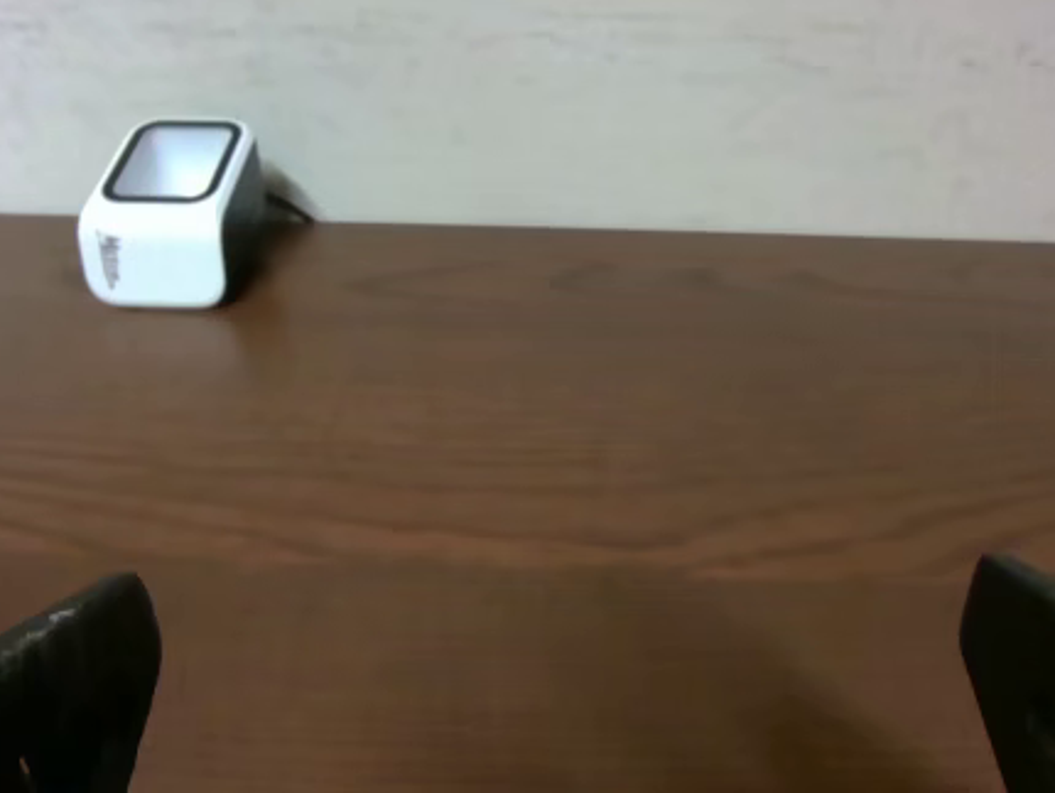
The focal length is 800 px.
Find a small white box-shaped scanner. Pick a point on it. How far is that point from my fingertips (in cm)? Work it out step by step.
Where the fingertips would meet: pixel (540, 640), depth ≈ 9.5 cm
Small white box-shaped scanner: pixel (170, 217), depth ≈ 46.5 cm
Forward = object depth − fingertip depth = 46.5 − 9.5 = 37.0 cm
Right of the fingertips ≈ -21.8 cm
Down from the fingertips ≈ -11.1 cm
Distance = √(forward² + right² + down²) = √(37.0² + (-21.8)² + (-11.1)²) = 44.4 cm
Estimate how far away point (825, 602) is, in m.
0.307
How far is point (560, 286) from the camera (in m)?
0.529
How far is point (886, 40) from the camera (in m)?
0.532
